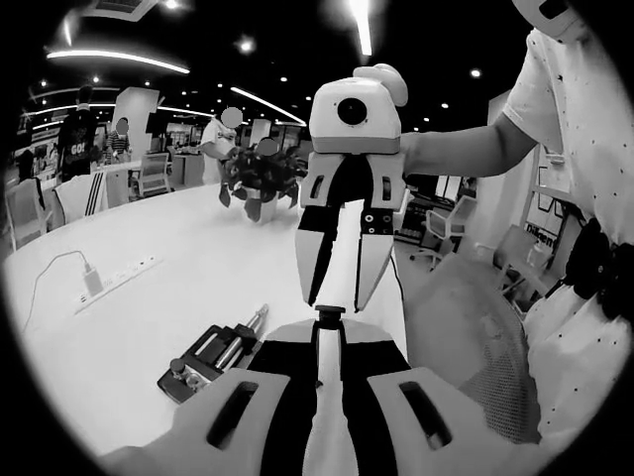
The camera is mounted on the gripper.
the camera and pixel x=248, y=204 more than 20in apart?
Yes
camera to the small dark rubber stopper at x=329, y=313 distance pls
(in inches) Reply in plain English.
It's about 4.7in away.
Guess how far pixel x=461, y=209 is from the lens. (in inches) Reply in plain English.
Roughly 77.3in from the viewpoint.
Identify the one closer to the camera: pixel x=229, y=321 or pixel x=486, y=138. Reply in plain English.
Pixel x=486, y=138 is in front.
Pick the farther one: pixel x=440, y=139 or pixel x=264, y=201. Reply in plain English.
Pixel x=264, y=201, by depth.
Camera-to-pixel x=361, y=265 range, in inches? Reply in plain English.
That's 4.8in.
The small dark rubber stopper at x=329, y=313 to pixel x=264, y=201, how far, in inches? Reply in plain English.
Close to 26.1in.
